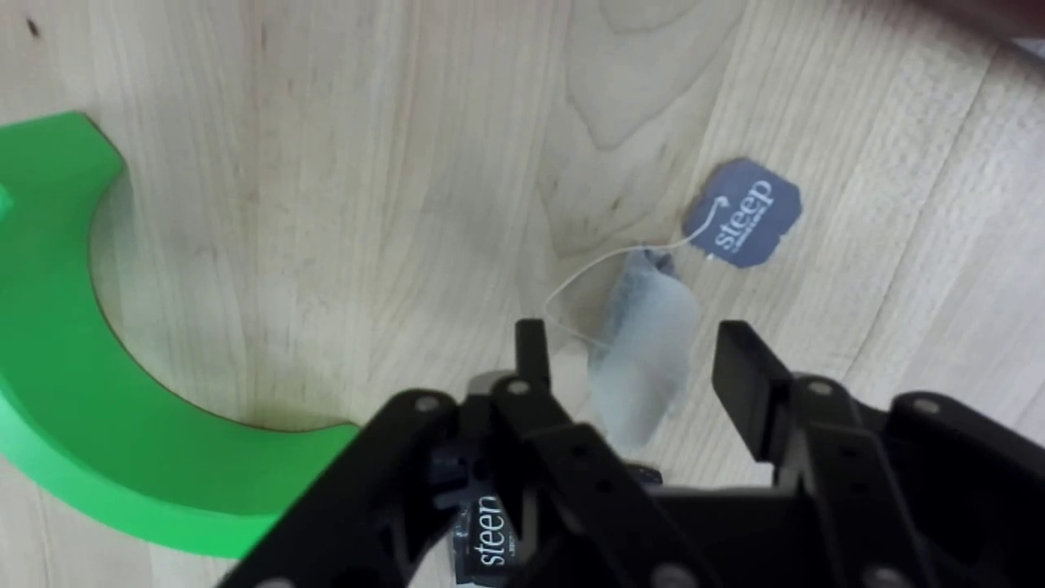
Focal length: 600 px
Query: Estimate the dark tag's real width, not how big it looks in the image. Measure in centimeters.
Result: I'd put it at 2.8 centimeters.
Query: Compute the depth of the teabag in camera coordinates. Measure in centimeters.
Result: It's 15.6 centimeters away.
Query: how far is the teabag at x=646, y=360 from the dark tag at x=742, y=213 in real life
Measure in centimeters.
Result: Somewhere around 5.3 centimeters.
